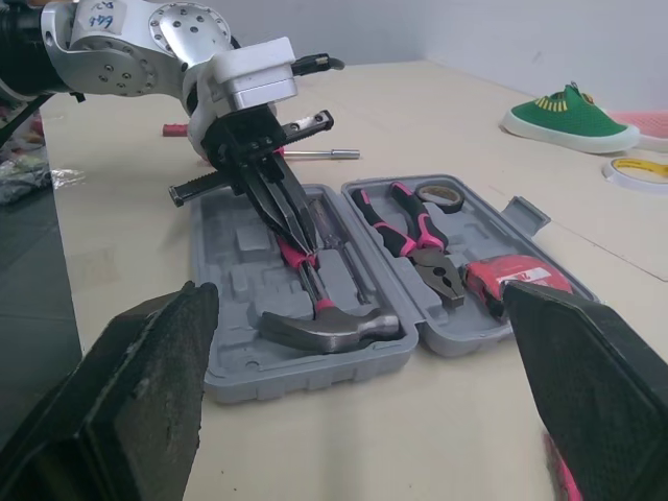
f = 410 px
depth of the spot at <376, 179>: 383 mm
larger camera distance the spot at <347, 341> or the metal bit driver at <318, 152>: the metal bit driver at <318, 152>
the spot at <568, 276> or the spot at <554, 339> in front: the spot at <554, 339>
true distance the spot at <554, 339> to the metal bit driver at <318, 152>: 414 mm
the spot at <17, 38> camera depth: 280 mm
line length the spot at <376, 179> to the spot at <568, 276>: 181 mm
more remote of the spot at <223, 179> and the spot at <564, 331>: the spot at <223, 179>
